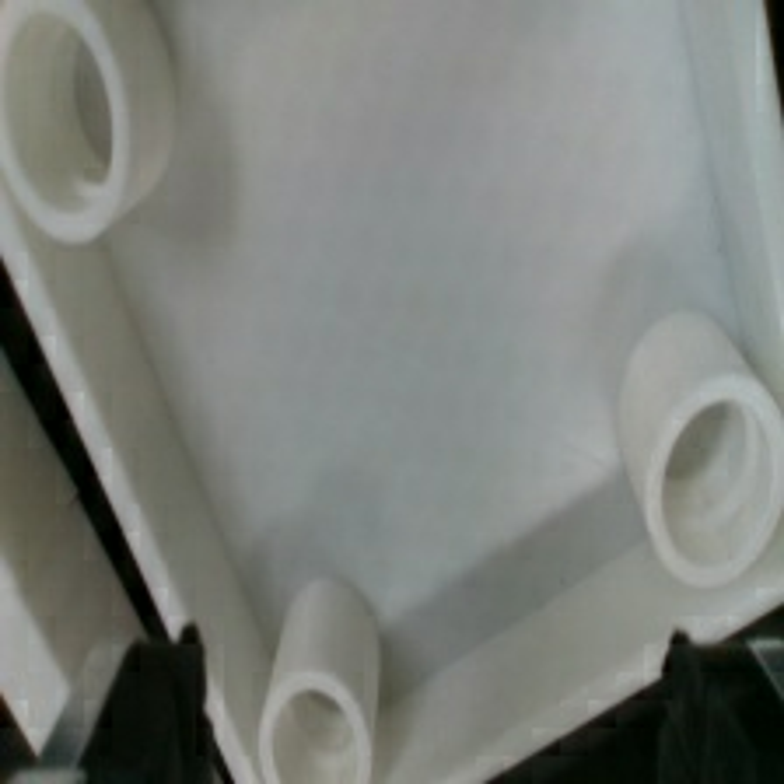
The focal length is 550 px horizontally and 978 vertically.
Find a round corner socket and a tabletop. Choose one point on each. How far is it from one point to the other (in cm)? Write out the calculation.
Round corner socket: pixel (323, 666), depth ≈ 16.9 cm
Tabletop: pixel (421, 316), depth ≈ 16.2 cm
Gap across the image ≈ 6.7 cm
Depth gap = 16.9 - 16.2 = 0.7 cm
Distance = √(gap across the image² + depth gap²) = √(6.7² + 0.7²) = 6.7 cm
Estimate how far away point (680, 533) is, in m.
0.151
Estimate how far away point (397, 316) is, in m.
0.162
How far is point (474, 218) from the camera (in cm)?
15.4
